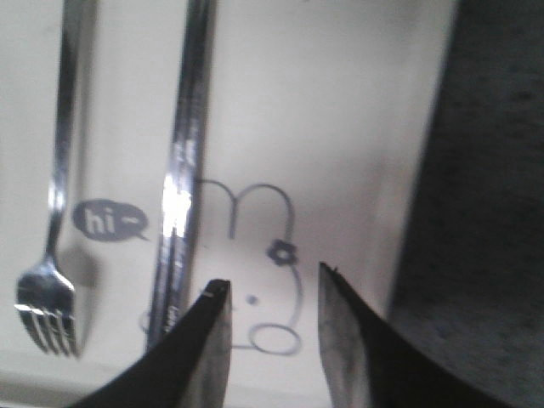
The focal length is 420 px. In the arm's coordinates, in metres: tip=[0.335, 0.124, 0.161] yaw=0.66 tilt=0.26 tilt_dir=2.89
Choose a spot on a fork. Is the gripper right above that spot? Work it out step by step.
Fork: pixel (44, 305)
Going straight down, the gripper lands at: (299, 256)
Gap right in the picture ≈ -0.097 m
Gap up in the picture ≈ -0.014 m
Picture right, in the arm's axes = (cos(yaw), sin(yaw)) = (cos(0.66), sin(0.66)) = (0.790, 0.613)
Picture up, in the arm's axes = (-sin(yaw), cos(yaw)) = (-0.613, 0.790)
Move = gap right × picture right + gap up × picture up = -0.097 × (0.790, 0.613) + (-0.014) × (-0.613, 0.790) = (-0.068, -0.071) m
Target = tip + move = (0.335, 0.124) + (-0.068, -0.071) = (0.267, 0.053) m
Distance to move = √((-0.068)² + (-0.071)²) = 0.098 m
Lined up (within 0.02 m)? 0.098 ≥ 0.02, so no
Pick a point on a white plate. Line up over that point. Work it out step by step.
White plate: pixel (324, 84)
Going straight down, the gripper lands at: (299, 256)
Gap right in the picture ≈ 0.010 m
Gap up in the picture ≈ 0.065 m
Picture right, in the arm's axes = (cos(yaw), sin(yaw)) = (cos(0.66), sin(0.66)) = (0.790, 0.613)
Picture up, in the arm's axes = (-sin(yaw), cos(yaw)) = (-0.613, 0.790)
Move = gap right × picture right + gap up × picture up = 0.010 × (0.790, 0.613) + 0.065 × (-0.613, 0.790) = (-0.032, 0.057) m
Target = tip + move = (0.335, 0.124) + (-0.032, 0.057) = (0.303, 0.181) m
Distance to move = √((-0.032)² + 0.057²) = 0.065 m
Lined up already (within 0.02 m)? 0.065 ≥ 0.02, so no
